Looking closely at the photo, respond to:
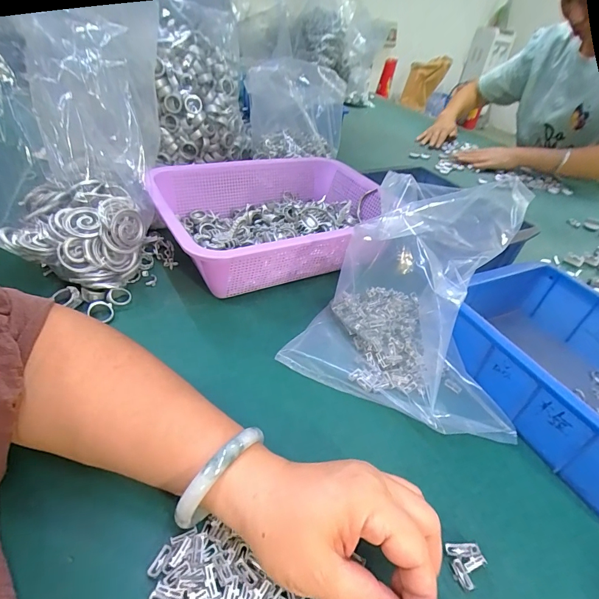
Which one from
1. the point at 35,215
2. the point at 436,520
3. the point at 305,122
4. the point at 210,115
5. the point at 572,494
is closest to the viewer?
the point at 436,520

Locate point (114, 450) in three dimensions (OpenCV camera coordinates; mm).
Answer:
(-113, 93, 225)

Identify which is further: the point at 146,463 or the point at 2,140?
the point at 2,140

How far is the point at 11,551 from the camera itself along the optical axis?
21.3 cm

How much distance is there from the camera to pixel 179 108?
1.713 ft

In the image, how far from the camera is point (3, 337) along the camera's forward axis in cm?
21.3

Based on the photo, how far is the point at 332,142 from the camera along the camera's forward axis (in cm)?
64.0

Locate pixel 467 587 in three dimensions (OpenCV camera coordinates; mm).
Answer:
(105, 180, 230)

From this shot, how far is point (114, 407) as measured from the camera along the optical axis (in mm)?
224

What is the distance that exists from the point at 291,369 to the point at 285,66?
1.531 feet

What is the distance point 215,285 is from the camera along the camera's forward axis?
1.262ft

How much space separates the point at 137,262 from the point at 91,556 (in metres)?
0.270

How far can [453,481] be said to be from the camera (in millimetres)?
286

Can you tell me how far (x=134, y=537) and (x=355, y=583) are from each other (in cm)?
13.9

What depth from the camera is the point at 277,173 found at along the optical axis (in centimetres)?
55.2

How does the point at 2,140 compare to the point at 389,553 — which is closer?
the point at 389,553

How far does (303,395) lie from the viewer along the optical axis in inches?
12.94

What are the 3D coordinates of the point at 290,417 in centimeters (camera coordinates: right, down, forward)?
(-0.8, 10.0, 31.2)

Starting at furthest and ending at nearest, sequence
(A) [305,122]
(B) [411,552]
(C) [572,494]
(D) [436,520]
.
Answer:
(A) [305,122] > (C) [572,494] > (D) [436,520] > (B) [411,552]

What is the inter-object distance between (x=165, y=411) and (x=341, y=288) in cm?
24.0

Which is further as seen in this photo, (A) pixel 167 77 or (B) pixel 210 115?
(B) pixel 210 115

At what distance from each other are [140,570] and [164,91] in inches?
21.70

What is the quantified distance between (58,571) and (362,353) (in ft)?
0.912
